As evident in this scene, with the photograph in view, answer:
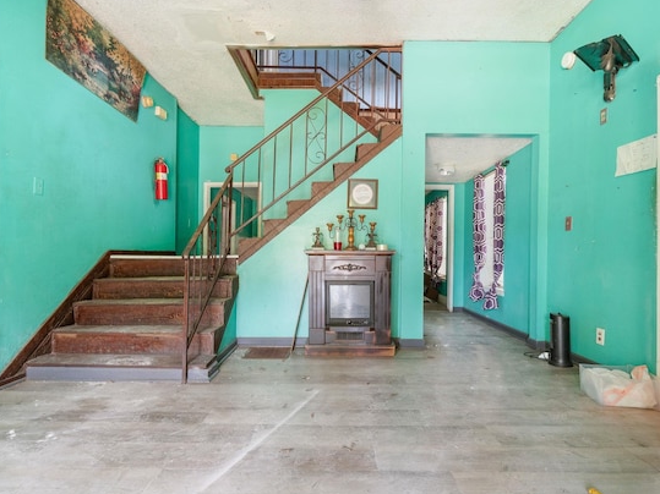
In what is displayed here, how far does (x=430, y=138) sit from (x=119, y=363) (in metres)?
3.79

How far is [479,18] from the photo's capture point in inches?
126

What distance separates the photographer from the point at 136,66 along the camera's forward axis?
4.20 meters

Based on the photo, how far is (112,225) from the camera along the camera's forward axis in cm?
391

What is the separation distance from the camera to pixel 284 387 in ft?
8.42

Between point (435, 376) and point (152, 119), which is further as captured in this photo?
point (152, 119)

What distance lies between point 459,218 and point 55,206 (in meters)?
5.66

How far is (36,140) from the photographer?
2926 millimetres

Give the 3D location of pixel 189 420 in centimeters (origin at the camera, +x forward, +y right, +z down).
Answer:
(207, -86, 108)

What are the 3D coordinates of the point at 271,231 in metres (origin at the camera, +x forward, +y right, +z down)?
(3.77, -0.65, -0.17)

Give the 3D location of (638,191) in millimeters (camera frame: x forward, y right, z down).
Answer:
(2342, 2341, -420)

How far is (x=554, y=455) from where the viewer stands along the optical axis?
1602 millimetres

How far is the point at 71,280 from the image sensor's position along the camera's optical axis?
333cm

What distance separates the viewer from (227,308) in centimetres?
341

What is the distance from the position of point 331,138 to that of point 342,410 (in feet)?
12.6

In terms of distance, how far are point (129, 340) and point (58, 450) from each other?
4.25 ft

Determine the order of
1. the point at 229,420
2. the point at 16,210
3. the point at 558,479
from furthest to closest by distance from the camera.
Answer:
the point at 16,210
the point at 229,420
the point at 558,479

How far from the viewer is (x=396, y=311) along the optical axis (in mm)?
3654

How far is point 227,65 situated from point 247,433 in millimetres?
4109

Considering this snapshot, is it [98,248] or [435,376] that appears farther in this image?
[98,248]

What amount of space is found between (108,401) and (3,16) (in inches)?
116

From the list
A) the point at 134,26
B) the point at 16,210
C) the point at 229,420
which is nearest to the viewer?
the point at 229,420

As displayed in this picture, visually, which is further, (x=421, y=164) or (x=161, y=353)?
(x=421, y=164)
